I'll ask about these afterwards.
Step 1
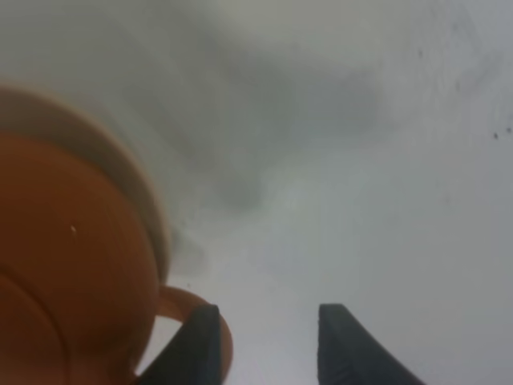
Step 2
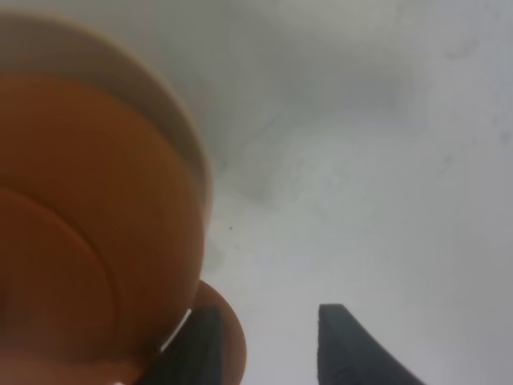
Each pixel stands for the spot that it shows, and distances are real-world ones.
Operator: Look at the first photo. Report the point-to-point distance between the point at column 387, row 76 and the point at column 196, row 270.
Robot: 9.4 cm.
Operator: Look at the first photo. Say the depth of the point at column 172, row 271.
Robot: 17.7 cm.
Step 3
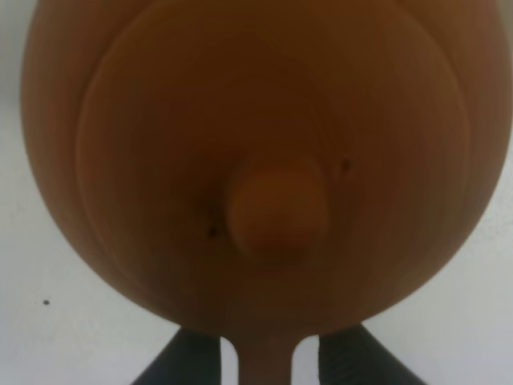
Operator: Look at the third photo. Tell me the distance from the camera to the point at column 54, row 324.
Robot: 19.3 cm.
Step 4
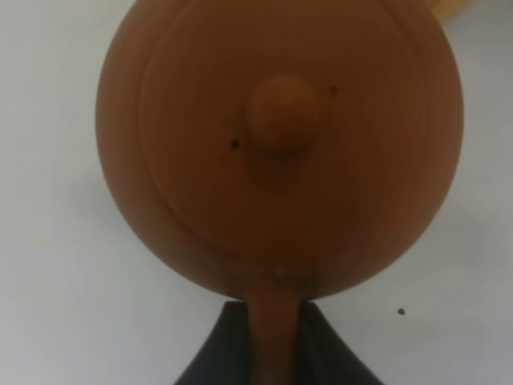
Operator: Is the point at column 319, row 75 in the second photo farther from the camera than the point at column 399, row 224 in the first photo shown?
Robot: No.
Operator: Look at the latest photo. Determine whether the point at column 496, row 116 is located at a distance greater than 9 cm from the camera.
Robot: Yes.
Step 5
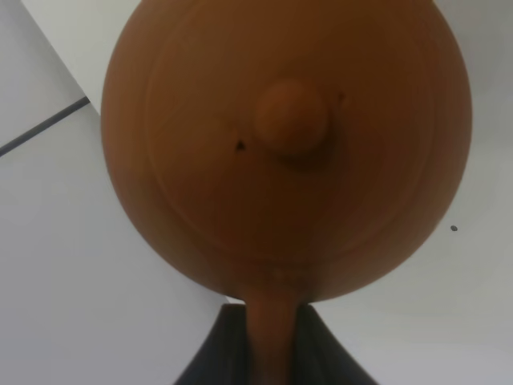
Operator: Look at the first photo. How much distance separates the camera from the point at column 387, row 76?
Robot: 15.6 cm.
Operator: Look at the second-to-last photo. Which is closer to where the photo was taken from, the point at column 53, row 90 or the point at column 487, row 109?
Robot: The point at column 487, row 109.
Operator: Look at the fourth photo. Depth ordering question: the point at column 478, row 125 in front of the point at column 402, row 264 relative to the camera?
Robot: Yes.
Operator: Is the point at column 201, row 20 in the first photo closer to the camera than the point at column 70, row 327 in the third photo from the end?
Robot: Yes.
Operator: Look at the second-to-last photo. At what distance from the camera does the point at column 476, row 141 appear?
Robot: 16.8 cm.
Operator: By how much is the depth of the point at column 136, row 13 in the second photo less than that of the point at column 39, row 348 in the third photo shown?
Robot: 6.4 cm.
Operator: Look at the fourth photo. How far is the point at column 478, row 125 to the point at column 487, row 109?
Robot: 0.6 cm.
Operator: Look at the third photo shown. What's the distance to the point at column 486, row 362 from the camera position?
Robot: 18.1 cm.
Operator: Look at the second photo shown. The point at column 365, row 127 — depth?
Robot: 15.7 cm.
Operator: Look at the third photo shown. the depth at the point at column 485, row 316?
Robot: 16.8 cm.
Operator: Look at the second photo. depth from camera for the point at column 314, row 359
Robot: 20.3 cm.
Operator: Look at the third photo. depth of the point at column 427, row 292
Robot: 16.4 cm.
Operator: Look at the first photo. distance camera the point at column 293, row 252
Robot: 17.8 cm.
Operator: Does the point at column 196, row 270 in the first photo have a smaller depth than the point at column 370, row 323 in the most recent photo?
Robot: Yes.
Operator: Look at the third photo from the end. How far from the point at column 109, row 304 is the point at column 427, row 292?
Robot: 11.4 cm.
